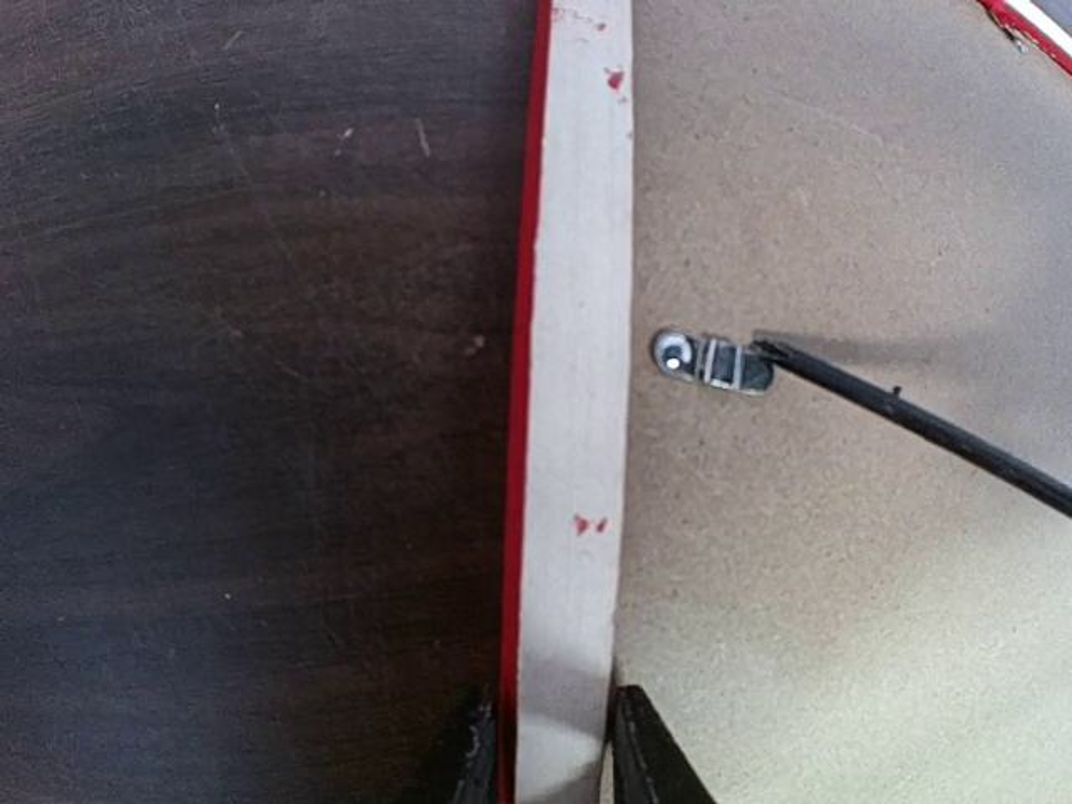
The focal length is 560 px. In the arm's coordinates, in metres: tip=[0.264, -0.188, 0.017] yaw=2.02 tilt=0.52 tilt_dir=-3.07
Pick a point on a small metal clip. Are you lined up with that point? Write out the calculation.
Small metal clip: pixel (712, 360)
Going straight down, the gripper lands at: (555, 711)
Offset right in the picture ≈ 0.026 m
Offset up in the picture ≈ 0.063 m
Picture right, in the arm's axes = (cos(yaw), sin(yaw)) = (cos(2.02), sin(2.02)) = (-0.434, 0.901)
Picture up, in the arm's axes = (-sin(yaw), cos(yaw)) = (-0.901, -0.434)
Move = offset right × picture right + offset up × picture up = 0.026 × (-0.434, 0.901) + 0.063 × (-0.901, -0.434) = (-0.068, -0.004) m
New position = tip + move = (0.264, -0.188) + (-0.068, -0.004) = (0.196, -0.192) m
Distance to move = √((-0.068)² + (-0.004)²) = 0.068 m
Lined up (within 0.02 m)? 0.068 ≥ 0.02, so no
